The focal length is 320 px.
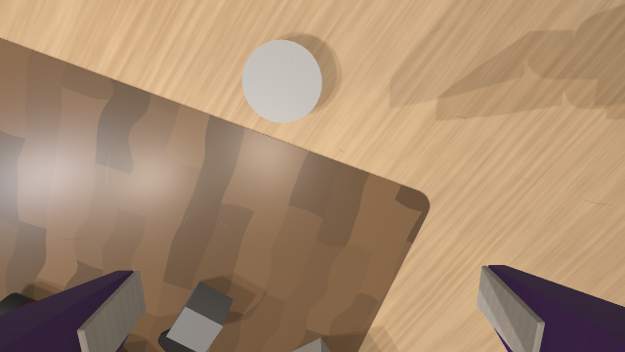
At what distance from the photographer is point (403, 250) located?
9.13 inches

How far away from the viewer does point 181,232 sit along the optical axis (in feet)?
0.746

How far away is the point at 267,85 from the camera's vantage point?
18.8cm

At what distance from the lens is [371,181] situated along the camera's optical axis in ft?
0.714

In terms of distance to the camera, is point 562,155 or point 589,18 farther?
point 562,155

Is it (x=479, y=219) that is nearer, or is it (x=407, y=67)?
(x=407, y=67)

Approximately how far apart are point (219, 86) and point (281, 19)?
55 millimetres

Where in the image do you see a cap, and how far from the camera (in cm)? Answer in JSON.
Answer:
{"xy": [281, 81], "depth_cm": 18.8}

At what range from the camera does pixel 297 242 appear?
0.230 meters

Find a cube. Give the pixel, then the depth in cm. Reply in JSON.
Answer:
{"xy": [200, 318], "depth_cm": 21.4}

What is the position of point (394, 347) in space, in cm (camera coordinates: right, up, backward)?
(6.5, -13.6, -25.7)

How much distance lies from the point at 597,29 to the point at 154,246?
12.44 inches

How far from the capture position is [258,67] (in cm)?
18.6

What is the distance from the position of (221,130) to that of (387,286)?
16.2 cm

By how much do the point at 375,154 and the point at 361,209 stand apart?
0.040 meters

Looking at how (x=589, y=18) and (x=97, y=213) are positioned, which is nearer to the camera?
(x=589, y=18)

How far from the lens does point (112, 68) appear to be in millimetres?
198

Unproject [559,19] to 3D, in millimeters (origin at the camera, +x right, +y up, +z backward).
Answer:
(146, 93, -191)

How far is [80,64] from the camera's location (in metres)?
0.197
